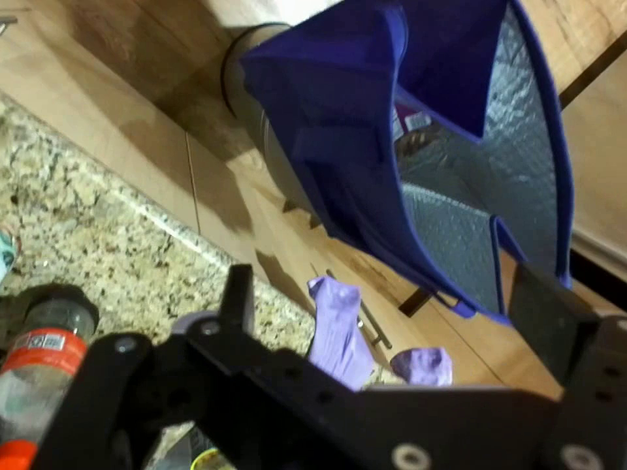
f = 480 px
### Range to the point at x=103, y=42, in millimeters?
1166 millimeters.

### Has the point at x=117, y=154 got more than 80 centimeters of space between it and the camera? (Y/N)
N.

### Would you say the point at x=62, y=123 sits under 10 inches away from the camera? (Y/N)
N.

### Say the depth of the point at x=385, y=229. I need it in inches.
19.0 inches.

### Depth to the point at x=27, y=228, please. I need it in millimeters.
485 millimeters.

